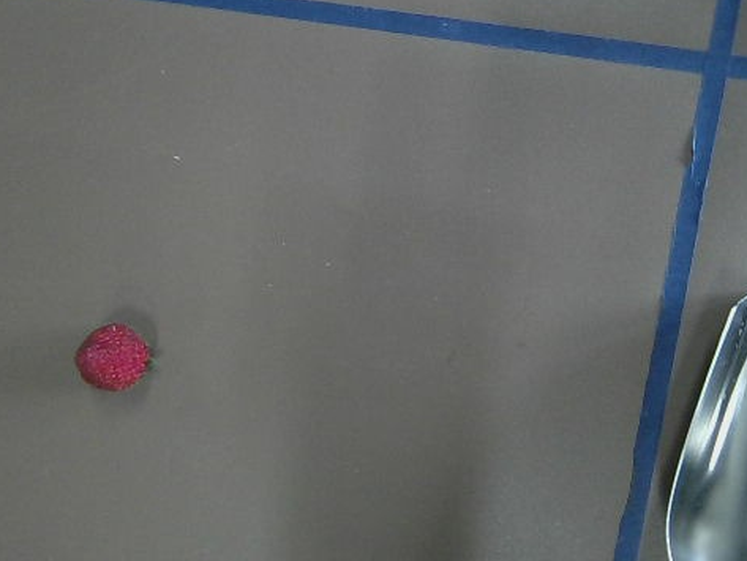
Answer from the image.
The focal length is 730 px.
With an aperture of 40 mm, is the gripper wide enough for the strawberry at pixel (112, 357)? yes
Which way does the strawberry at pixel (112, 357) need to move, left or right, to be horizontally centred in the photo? right
